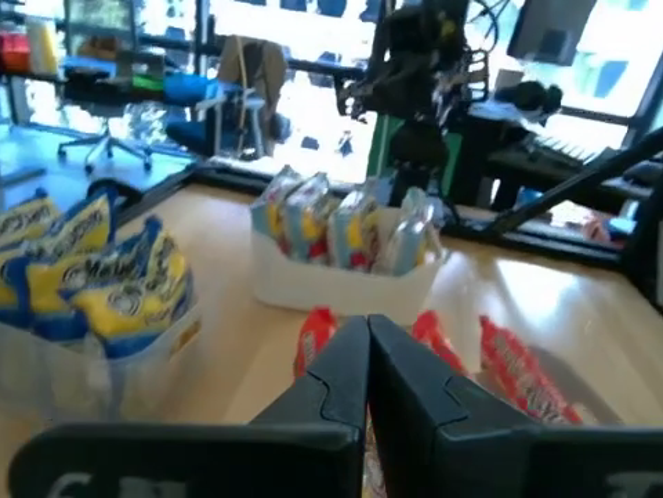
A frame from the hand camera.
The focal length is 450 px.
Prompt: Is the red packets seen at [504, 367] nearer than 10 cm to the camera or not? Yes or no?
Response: no

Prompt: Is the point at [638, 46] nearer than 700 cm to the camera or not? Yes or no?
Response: yes

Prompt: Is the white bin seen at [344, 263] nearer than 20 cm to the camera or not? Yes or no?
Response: no

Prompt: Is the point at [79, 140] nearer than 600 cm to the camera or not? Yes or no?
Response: yes

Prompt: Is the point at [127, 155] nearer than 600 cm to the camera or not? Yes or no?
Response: yes

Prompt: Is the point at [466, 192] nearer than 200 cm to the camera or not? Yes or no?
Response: yes

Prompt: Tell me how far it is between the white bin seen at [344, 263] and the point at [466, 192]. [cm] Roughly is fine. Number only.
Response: 81

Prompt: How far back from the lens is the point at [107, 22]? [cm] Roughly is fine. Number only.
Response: 275

